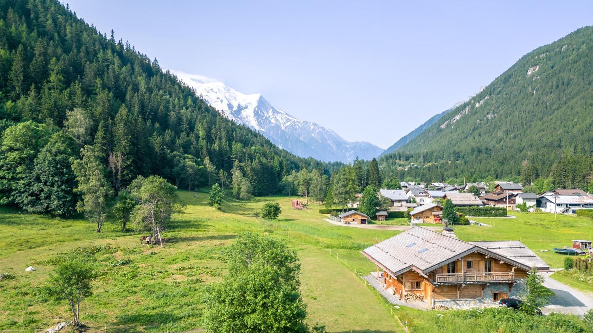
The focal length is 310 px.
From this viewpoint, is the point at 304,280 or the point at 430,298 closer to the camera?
the point at 430,298

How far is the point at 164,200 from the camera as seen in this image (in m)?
50.4

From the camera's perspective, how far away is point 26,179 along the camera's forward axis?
56531 mm

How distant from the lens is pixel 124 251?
41.0 metres

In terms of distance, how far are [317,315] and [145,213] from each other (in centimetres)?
3514

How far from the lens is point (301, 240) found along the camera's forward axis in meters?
57.1

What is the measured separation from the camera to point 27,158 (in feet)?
197

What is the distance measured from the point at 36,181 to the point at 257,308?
204 ft

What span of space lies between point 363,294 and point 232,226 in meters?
38.0

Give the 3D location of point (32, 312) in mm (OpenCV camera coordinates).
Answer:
(-19841, 10997, 23219)

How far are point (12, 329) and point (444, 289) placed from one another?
111 feet

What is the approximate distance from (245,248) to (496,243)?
29.0m

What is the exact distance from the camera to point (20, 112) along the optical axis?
258 feet

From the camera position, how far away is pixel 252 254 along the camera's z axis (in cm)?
2211

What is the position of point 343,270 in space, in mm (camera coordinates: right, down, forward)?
(5872, 13077, 38562)

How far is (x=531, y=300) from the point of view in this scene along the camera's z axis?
26.9 meters

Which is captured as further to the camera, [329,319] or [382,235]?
[382,235]

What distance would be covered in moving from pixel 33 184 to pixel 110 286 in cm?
4093

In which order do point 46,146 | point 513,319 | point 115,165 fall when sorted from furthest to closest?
1. point 115,165
2. point 46,146
3. point 513,319

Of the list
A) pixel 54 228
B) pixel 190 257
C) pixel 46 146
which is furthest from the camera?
pixel 46 146

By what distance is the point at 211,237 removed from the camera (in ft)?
174

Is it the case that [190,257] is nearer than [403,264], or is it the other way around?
[403,264]

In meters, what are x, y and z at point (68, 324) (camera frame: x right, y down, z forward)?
(-15.76, 10.97, 21.38)
